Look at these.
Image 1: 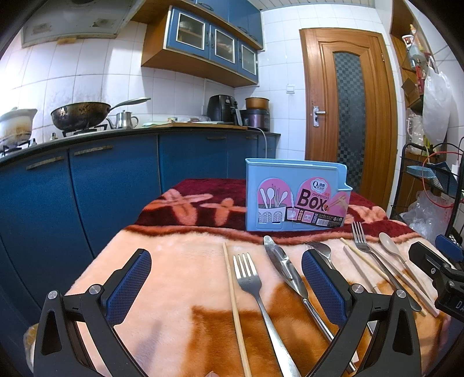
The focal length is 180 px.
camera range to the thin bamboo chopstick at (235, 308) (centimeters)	13.9
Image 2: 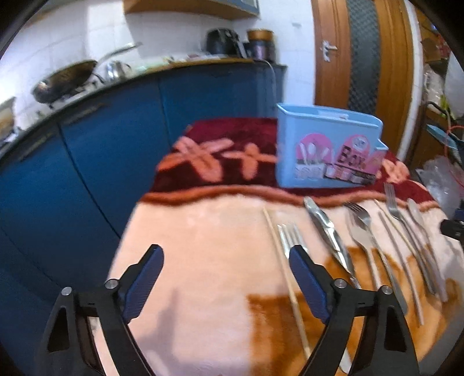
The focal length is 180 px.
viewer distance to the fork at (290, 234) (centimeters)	18.5
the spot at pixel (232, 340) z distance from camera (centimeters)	11.2
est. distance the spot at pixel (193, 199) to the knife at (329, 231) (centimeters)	17.6
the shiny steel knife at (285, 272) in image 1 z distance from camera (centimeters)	17.8
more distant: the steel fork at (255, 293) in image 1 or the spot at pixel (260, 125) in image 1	spot at pixel (260, 125) in image 1
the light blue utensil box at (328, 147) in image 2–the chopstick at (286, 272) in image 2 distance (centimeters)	16.2
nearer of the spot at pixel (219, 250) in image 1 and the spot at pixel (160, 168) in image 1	spot at pixel (219, 250) in image 1
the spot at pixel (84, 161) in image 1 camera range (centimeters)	45.7
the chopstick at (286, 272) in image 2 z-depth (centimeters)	15.4
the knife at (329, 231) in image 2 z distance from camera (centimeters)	17.6
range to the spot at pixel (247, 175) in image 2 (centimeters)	27.5
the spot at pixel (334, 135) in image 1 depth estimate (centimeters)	122.6
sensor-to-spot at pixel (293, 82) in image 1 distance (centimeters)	133.7
